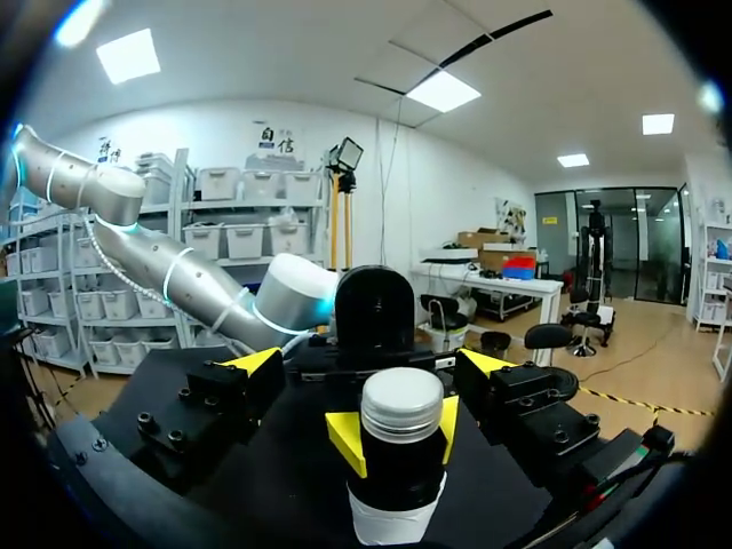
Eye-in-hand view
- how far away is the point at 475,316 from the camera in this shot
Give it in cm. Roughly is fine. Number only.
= 290
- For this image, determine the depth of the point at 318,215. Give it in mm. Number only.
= 1795
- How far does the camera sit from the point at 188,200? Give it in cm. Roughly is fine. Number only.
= 145
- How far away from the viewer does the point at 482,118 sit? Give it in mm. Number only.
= 2138
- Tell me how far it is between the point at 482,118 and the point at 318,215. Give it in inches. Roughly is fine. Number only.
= 85
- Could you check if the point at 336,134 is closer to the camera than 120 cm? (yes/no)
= no
